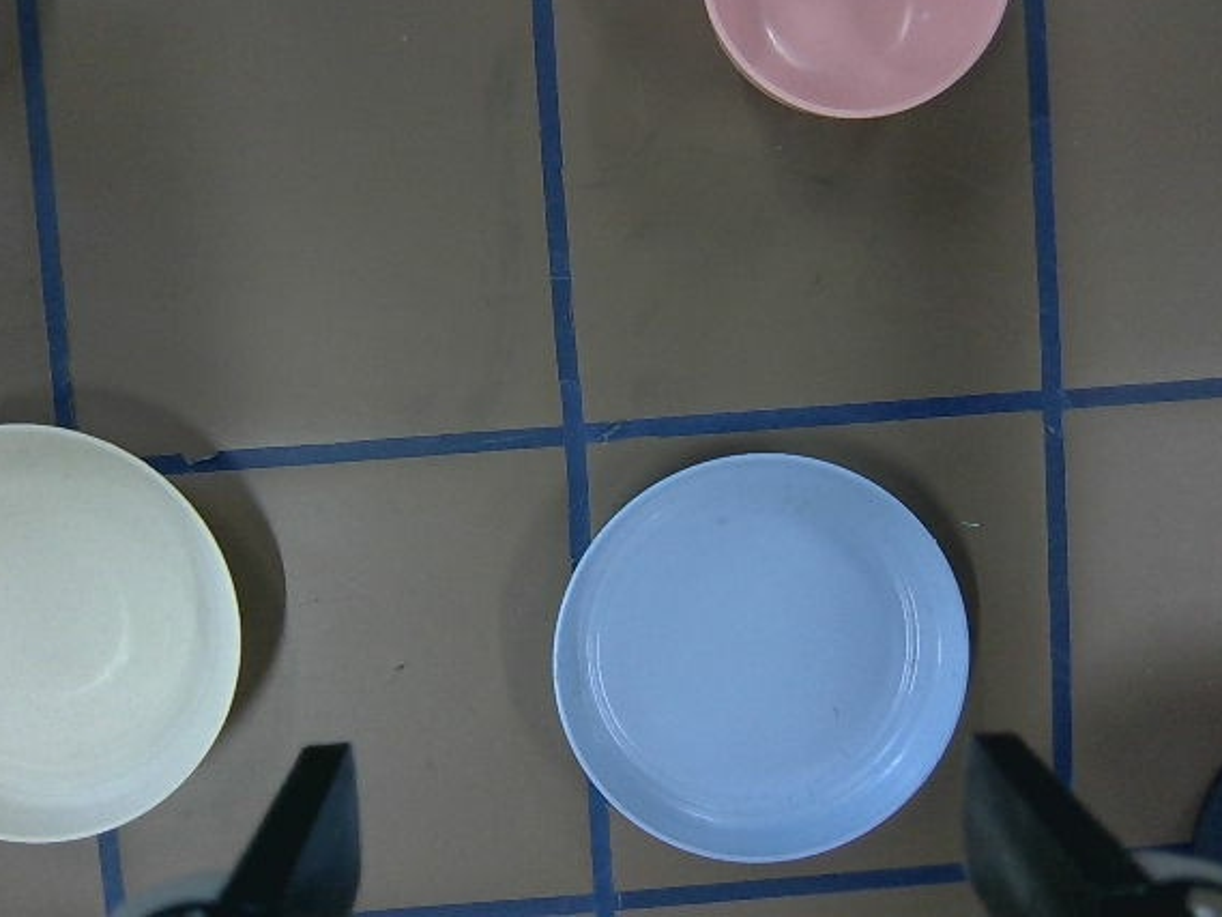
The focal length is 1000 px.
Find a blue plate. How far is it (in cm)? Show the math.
Position in the image: (763, 653)
Opposite edges: (553, 659), (971, 659)
Size in pixels = 971 - 553 = 418 px
True size: about 20.4 cm
Depth = focal length * true size / size in pixels = 1000 * 20.4 / 418 = 48.8 cm
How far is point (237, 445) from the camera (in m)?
0.489
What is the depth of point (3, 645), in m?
0.485
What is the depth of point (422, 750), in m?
0.501
